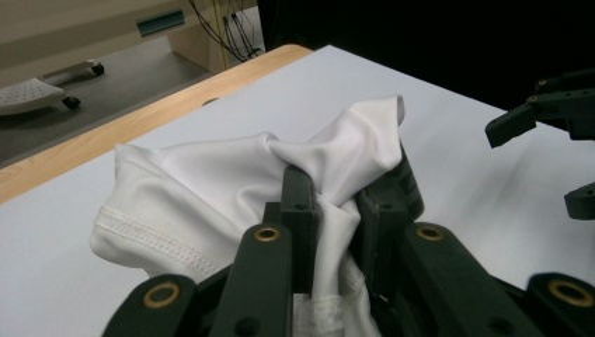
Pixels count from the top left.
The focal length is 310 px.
Input: Determine whether the spot at pixel (x=28, y=141) is positioned farther from the camera than the spot at pixel (x=573, y=177). (yes/no)
Output: yes
Input: For this image, determine the depth of the cloth at (x=209, y=176). Use cm. Digits only. If it isn't there, say "can't see it".
Output: 11.9
Input: Estimate the camera's range to the spot at pixel (x=410, y=160). Use cm. Digits only.
Output: 35.8
